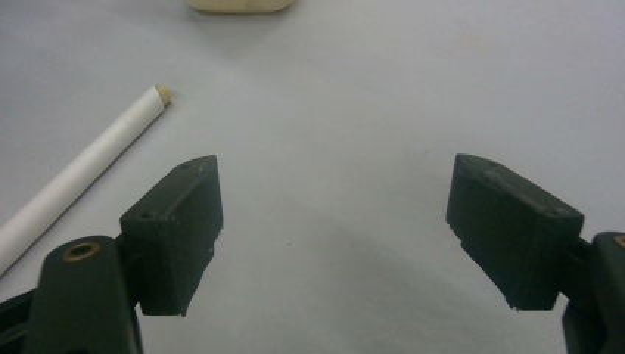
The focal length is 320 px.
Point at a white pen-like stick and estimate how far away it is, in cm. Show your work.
Position in the image: (33, 219)
Edges: (68, 166), (87, 185)
Size in the image = √((87 − 68)² + (185 − 166)²) = 27 px
True size ≈ 1.2 cm
Distance from the camera = focal length × true size ÷ size in the image = 320 × 1.2 ÷ 27 = 14.2 cm
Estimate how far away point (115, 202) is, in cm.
15.0
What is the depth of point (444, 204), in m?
0.149
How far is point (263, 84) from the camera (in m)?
0.186
